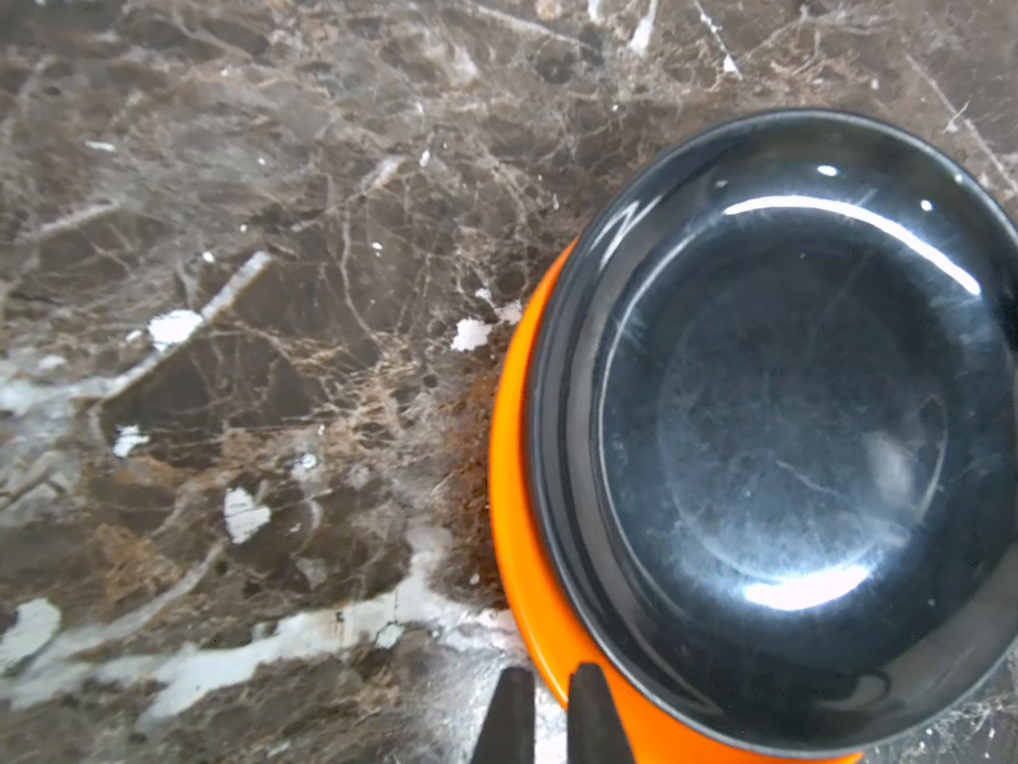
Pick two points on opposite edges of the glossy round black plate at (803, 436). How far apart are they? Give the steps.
Physical size: about 14.7 cm
Edges: (703, 134), (899, 732)
Size in the image = sqrt((899 - 703)^2 + (732 - 134)^2) = 629 px
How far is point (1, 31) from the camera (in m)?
0.109
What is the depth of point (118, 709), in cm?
10.3
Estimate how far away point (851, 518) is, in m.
0.152
